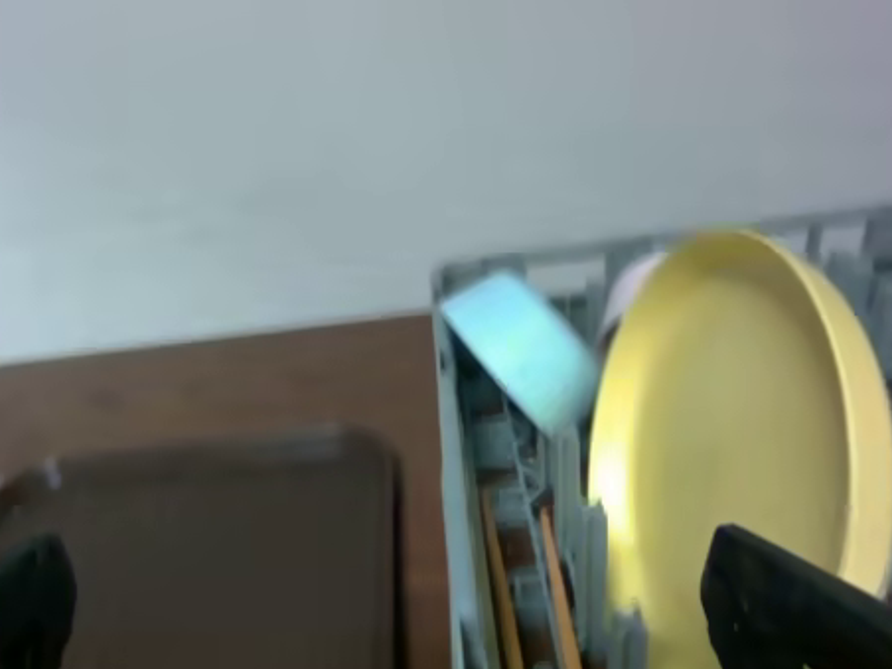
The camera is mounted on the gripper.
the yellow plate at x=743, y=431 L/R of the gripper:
right
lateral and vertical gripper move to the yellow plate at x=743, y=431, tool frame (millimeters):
143 right, then 60 down
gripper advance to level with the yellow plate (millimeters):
143
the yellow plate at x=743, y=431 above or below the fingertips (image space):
above
